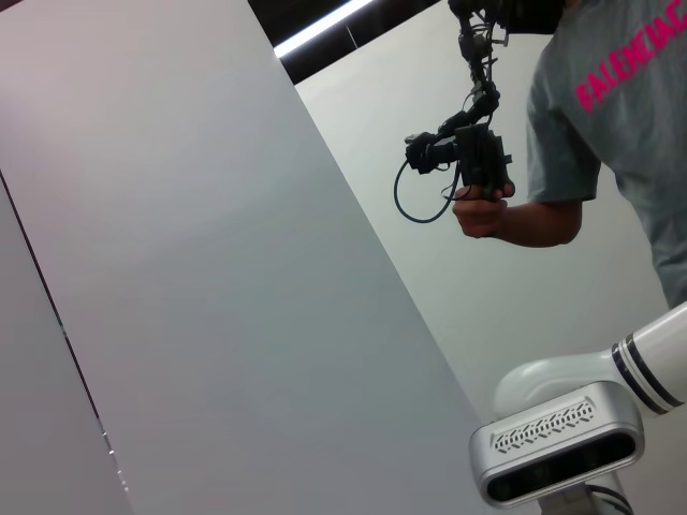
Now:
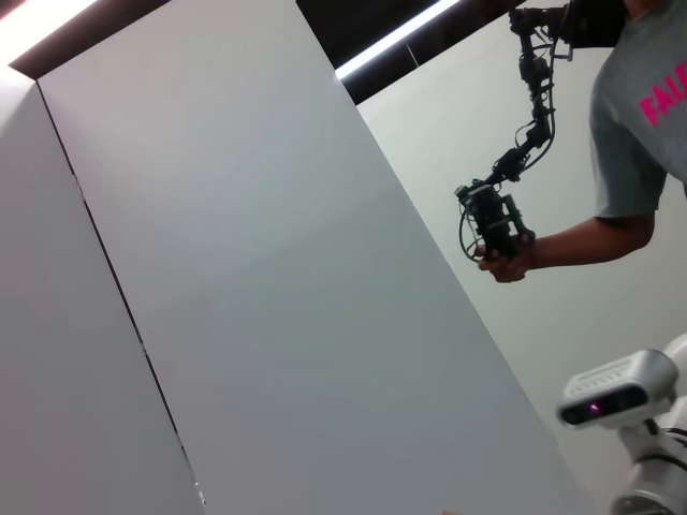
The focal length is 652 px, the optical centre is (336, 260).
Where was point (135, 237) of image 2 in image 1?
[55, 213]
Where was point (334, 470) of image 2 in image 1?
[264, 454]
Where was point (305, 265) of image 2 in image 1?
[237, 245]
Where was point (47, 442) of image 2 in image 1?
out of view
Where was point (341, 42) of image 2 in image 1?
[280, 19]
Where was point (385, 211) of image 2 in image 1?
[320, 191]
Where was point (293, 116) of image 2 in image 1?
[226, 89]
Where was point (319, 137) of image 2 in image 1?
[253, 113]
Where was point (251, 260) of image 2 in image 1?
[180, 238]
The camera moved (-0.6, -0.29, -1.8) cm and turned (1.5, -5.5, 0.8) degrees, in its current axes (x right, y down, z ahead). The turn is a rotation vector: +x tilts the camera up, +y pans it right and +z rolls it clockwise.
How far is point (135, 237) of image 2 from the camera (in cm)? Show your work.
In image 1: (55, 213)
Lens distortion: small
With the camera's turn undone = (55, 213) rotated by (-1.5, 5.5, -0.8) degrees = (126, 235)
Shift in x = 126 - 135 = -9 px, too small to triangulate
Depth by eye ≈ 92.9 cm
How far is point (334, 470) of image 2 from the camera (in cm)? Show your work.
In image 1: (264, 454)
Lens distortion: small
With the camera's turn undone = (264, 454) rotated by (-1.5, 5.5, -0.8) degrees = (329, 472)
Shift in x = 329 - 334 = -5 px, too small to triangulate
Depth by eye ≈ 79.2 cm
